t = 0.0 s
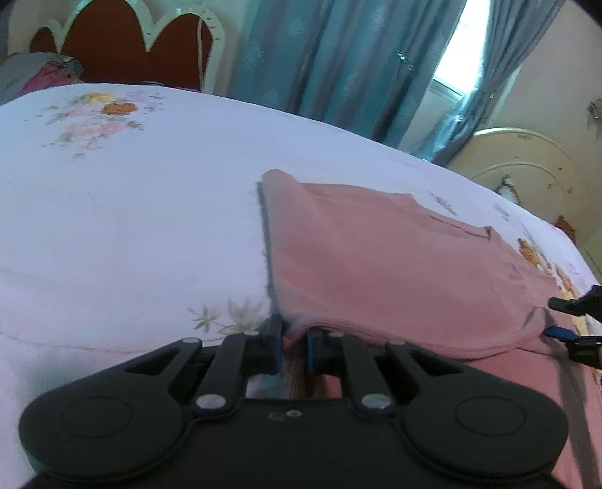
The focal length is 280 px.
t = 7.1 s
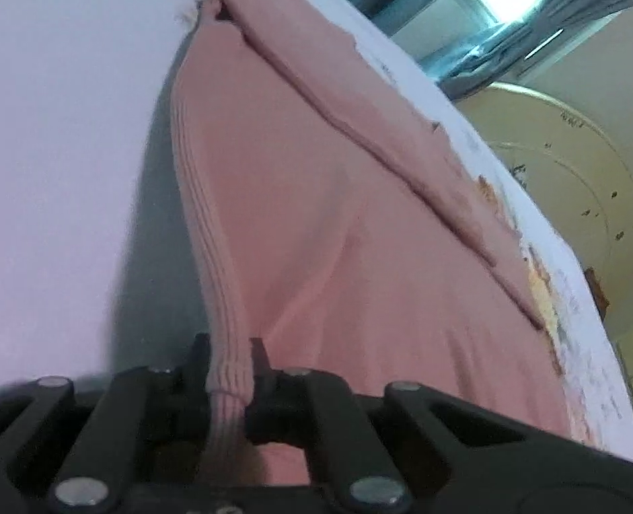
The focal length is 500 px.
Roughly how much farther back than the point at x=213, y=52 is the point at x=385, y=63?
0.365 metres.
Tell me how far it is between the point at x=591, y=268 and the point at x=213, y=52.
2.462 metres.
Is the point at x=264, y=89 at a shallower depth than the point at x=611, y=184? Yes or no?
Yes.
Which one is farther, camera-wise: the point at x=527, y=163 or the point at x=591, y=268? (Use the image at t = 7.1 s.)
The point at x=591, y=268.
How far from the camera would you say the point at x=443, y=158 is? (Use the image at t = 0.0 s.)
1.225 metres.
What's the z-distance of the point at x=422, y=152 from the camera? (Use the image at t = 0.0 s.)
1.272 metres.
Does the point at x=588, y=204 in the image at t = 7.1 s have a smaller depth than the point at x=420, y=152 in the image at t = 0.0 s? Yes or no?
No.
